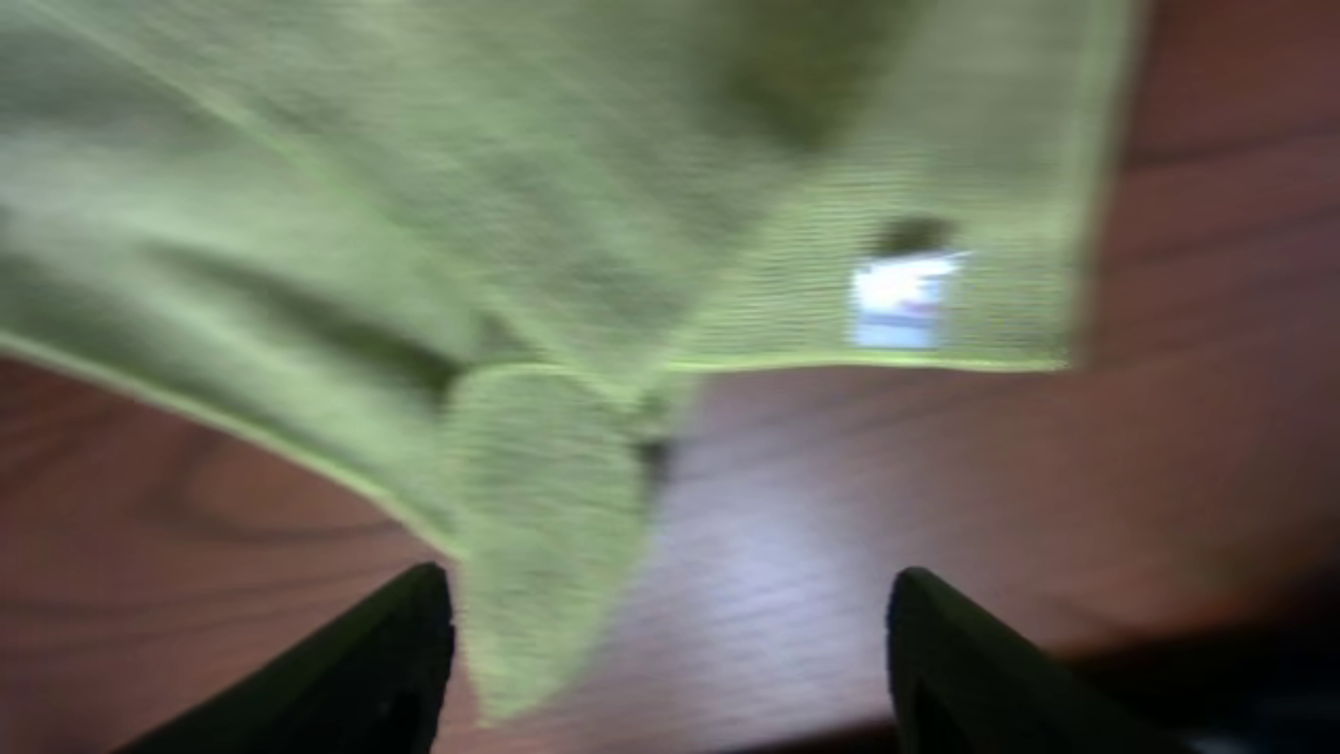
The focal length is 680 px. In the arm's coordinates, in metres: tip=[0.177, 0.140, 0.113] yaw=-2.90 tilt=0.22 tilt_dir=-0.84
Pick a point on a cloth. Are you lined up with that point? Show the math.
Cloth: at (407, 229)
Where the gripper would land: (707, 394)
Error right in the picture ≈ -0.097 m
Error up in the picture ≈ 0.051 m
Picture right, in the arm's axes = (cos(yaw), sin(yaw)) = (cos(-2.90), sin(-2.90)) = (-0.971, -0.239)
Picture up, in the arm's axes = (-sin(yaw), cos(yaw)) = (0.239, -0.971)
Move = error right × picture right + error up × picture up = -0.097 × (-0.971, -0.239) + 0.051 × (0.239, -0.971) = (0.106, -0.026) m
Target = tip + move = (0.177, 0.140) + (0.106, -0.026) = (0.283, 0.114) m
Distance to move = √(0.106² + (-0.026)²) = 0.109 m
Lined up (within 0.02 m)? 0.109 ≥ 0.02, so no
